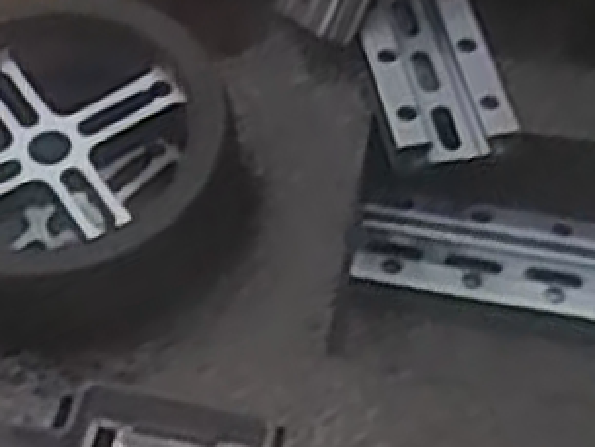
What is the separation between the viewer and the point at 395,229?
0.296m

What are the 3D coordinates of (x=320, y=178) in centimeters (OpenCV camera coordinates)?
(0.4, -0.8, 27.5)

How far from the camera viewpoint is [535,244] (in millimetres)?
297

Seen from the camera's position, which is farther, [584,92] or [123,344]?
[584,92]

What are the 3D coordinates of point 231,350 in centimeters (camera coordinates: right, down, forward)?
(-1.1, 2.2, 25.0)

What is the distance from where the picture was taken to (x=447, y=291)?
0.289 meters

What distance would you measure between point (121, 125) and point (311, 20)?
0.048 meters

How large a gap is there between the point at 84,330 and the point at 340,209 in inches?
2.08

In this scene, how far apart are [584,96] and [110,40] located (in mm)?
93

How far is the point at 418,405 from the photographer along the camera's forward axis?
24.2 cm

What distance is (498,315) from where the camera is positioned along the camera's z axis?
29.0 cm

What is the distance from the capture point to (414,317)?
292mm

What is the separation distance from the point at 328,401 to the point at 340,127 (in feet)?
0.204

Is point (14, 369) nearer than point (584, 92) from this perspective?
Yes

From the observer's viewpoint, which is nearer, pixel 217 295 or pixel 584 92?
pixel 217 295

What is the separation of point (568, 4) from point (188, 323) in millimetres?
146

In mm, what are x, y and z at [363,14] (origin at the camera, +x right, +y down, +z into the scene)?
(13, -41, 287)

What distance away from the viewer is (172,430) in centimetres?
23.5

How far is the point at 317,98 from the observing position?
11.40 inches

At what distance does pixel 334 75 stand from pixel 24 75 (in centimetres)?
6.2

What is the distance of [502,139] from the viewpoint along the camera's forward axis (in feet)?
0.901
